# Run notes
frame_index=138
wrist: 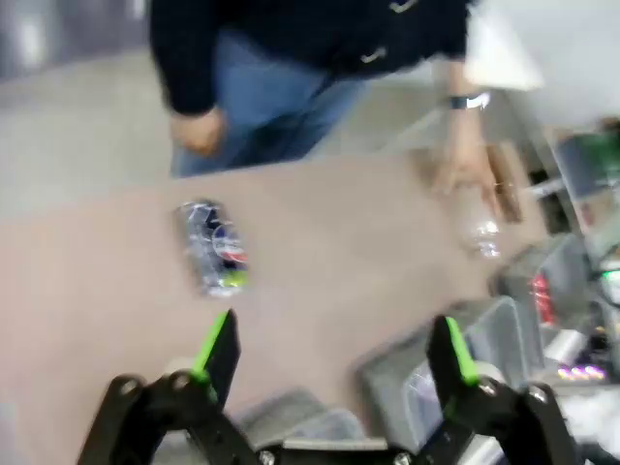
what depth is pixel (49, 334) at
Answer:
13.2 in.
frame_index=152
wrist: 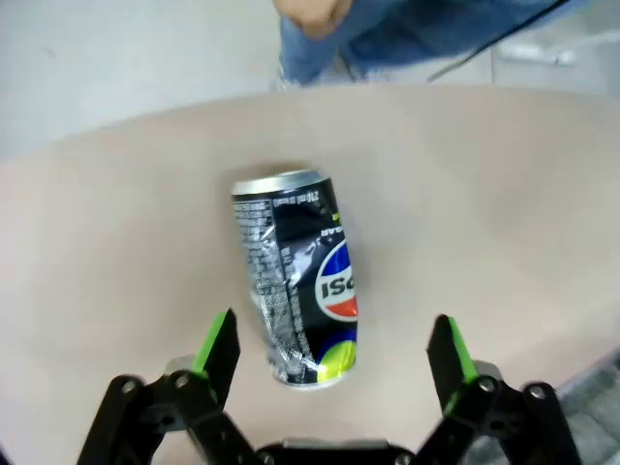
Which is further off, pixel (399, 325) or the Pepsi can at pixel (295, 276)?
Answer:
Pixel (399, 325).
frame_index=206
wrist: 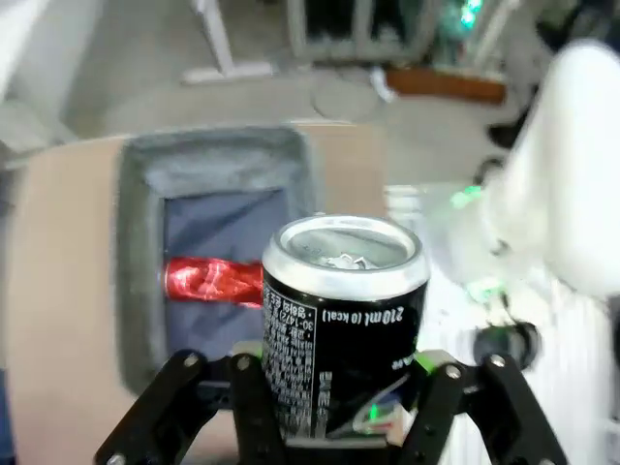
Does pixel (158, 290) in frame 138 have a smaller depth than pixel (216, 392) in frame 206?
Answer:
Nope.
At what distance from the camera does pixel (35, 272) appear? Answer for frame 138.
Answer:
13.6 in.
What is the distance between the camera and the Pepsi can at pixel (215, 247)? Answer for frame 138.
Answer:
16.2 in.
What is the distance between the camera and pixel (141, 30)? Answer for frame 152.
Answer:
33.2 in.
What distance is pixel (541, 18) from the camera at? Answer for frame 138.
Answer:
82.2 in.
